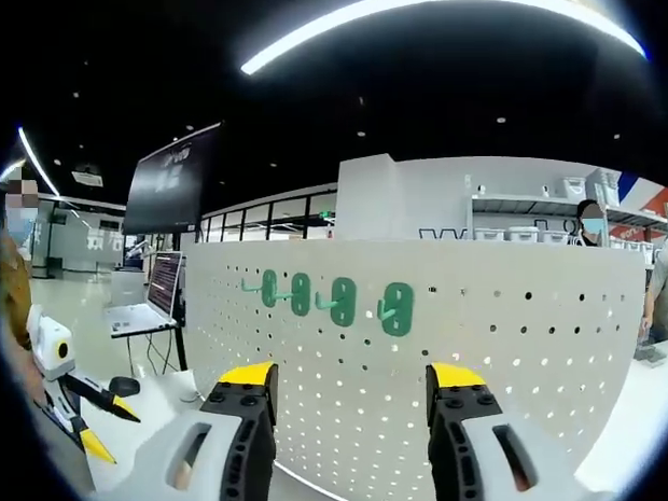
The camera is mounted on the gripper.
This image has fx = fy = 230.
Depth reading at the spot at pixel 456,264?
[A] 15.4cm
[B] 27.5cm
[C] 4.8cm
[D] 8.6cm
Answer:
A
how far away is the spot at pixel 372,450 from the camera in this shot
[A] 8.3cm
[B] 70.5cm
[C] 34.6cm
[D] 16.9cm
Answer:
D
What is the distance between the spot at pixel 355,407 and the spot at pixel 456,264, measured point to point?
[A] 24.4cm
[B] 16.7cm
[C] 11.4cm
[D] 35.6cm
Answer:
B
I'd like the distance from the camera to the spot at pixel 351,89.
[A] 66.2cm
[B] 138.2cm
[C] 95.7cm
[D] 199.5cm
Answer:
D
For my depth test, please say which of the spot at pixel 395,295 and the spot at pixel 417,169 is the farther object.
[A] the spot at pixel 417,169
[B] the spot at pixel 395,295
Answer:
A
Check which of the spot at pixel 355,407 and the spot at pixel 280,409 is farther from the camera.
[A] the spot at pixel 355,407
[B] the spot at pixel 280,409
Answer:
B
Kindly provide the distance between the spot at pixel 280,409 and the spot at pixel 395,295.
[A] 3.3cm
[B] 11.8cm
[C] 22.4cm
[D] 6.2cm
Answer:
C
